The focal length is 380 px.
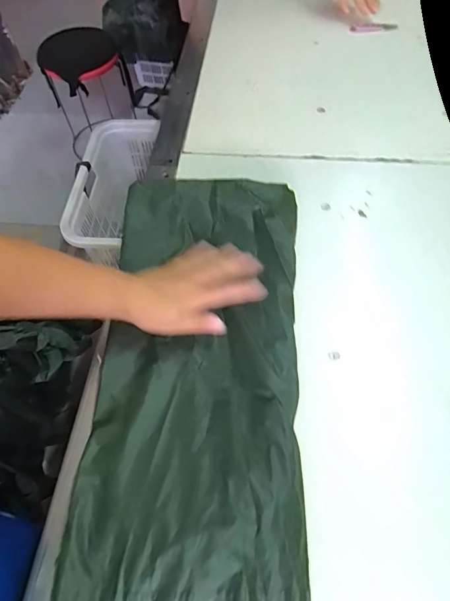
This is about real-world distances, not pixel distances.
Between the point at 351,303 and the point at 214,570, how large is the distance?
16.45 inches

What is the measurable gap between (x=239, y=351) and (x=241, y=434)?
95 millimetres

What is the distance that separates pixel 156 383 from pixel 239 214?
0.846ft

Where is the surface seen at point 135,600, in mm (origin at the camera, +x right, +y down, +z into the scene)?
(-72, 242, 309)

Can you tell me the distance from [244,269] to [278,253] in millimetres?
67

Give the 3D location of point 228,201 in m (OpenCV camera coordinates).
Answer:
(0.005, -0.139, 0.539)

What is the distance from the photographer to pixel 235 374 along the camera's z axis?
42.3cm

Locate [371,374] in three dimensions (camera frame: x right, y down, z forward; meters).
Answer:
(0.221, 0.111, 0.579)

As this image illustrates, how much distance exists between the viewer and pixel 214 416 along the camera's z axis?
40.1 centimetres

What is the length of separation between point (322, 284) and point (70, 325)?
81.1cm

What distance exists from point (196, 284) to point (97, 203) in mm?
1114

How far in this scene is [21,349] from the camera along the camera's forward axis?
0.874 m

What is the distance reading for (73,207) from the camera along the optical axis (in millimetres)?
1222

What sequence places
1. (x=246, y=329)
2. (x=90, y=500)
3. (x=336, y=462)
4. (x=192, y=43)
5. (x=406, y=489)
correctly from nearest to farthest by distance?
(x=90, y=500) < (x=246, y=329) < (x=406, y=489) < (x=336, y=462) < (x=192, y=43)

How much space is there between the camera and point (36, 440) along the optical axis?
99.5 cm

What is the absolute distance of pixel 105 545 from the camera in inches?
13.23

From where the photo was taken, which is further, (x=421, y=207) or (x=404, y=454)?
(x=421, y=207)

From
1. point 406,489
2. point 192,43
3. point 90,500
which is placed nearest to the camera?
point 90,500

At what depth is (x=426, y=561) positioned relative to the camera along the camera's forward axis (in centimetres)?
44.3

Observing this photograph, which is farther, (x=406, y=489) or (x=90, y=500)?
(x=406, y=489)

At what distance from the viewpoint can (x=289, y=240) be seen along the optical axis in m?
0.524

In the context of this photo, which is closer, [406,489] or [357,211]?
[406,489]

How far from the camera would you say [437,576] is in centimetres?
42.9
